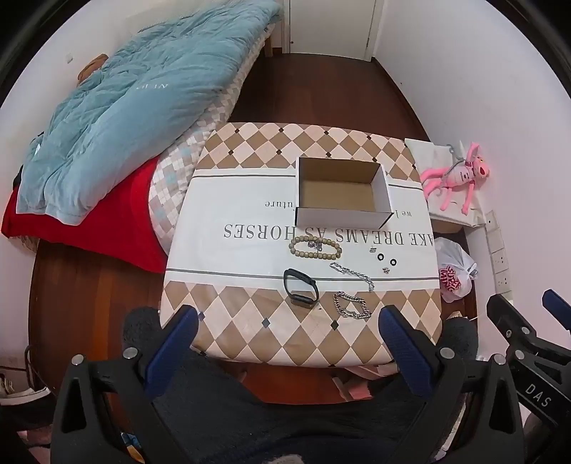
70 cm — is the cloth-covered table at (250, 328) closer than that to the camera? Yes
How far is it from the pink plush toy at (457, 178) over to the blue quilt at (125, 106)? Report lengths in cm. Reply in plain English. I'd say 120.8 cm.
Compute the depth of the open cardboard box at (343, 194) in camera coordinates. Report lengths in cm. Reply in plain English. I'd estimate 45.9 cm.
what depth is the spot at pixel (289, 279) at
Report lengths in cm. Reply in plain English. 39.5 cm, roughly.
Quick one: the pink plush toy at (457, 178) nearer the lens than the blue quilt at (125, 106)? No
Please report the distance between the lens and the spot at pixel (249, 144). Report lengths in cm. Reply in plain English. It's about 51.6 cm away.
